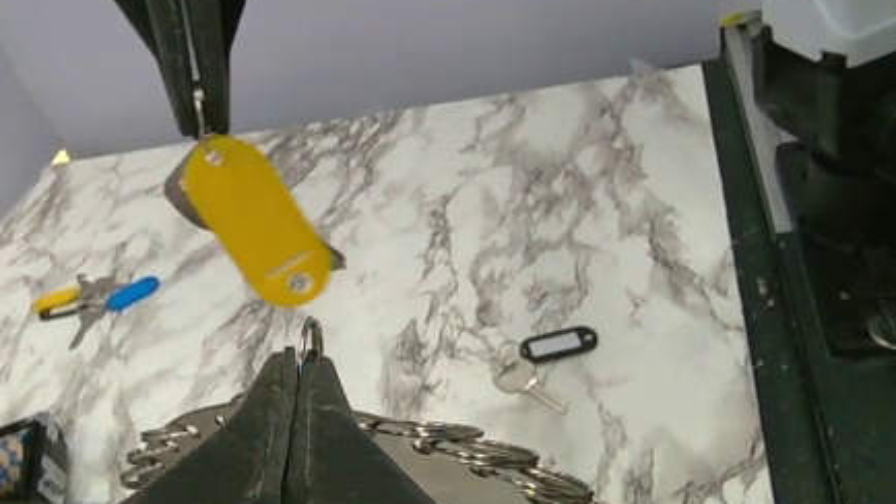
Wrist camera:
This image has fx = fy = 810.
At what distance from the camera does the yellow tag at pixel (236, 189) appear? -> Roughly 19.9 centimeters.
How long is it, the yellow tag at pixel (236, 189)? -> My estimate is 4.7 centimeters.
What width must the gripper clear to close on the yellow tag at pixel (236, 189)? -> Approximately 2.1 centimeters.
